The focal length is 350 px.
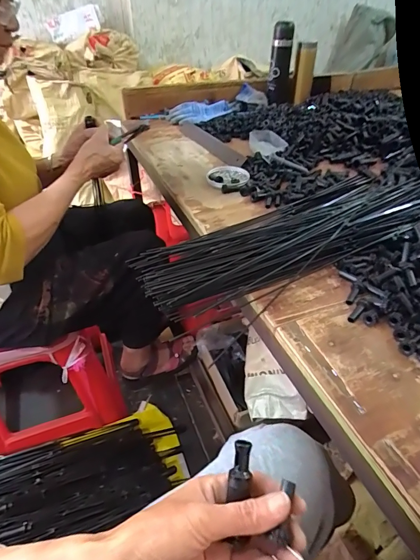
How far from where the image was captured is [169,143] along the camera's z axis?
919 millimetres

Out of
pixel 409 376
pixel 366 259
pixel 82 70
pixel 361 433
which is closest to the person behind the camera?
pixel 361 433

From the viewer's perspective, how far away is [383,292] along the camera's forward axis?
0.47 metres

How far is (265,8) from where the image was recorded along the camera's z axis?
227.8cm

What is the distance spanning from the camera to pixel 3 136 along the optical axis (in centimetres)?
69.1

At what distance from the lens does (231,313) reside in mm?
1066

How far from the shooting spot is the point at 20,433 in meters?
0.94

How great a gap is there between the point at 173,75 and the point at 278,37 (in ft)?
3.78

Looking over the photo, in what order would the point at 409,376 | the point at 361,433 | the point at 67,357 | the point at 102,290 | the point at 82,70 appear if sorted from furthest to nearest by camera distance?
the point at 82,70 → the point at 67,357 → the point at 102,290 → the point at 409,376 → the point at 361,433

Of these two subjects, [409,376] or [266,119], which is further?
[266,119]

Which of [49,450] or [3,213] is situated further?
[49,450]

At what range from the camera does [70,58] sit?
1860 millimetres

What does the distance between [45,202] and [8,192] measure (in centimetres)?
12.7

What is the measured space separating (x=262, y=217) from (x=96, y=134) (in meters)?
0.35

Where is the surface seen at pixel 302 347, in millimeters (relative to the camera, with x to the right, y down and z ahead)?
(110, 81, 421)

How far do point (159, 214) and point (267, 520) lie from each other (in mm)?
956

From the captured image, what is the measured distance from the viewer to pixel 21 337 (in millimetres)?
704

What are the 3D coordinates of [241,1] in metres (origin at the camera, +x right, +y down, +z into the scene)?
(0.204, -1.794, 2.282)

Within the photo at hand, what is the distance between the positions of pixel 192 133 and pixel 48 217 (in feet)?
1.68

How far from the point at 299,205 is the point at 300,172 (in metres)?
0.14

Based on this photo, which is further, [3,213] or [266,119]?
[266,119]

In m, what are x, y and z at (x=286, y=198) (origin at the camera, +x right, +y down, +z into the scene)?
(0.146, -0.156, 0.676)

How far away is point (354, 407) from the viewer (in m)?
0.36
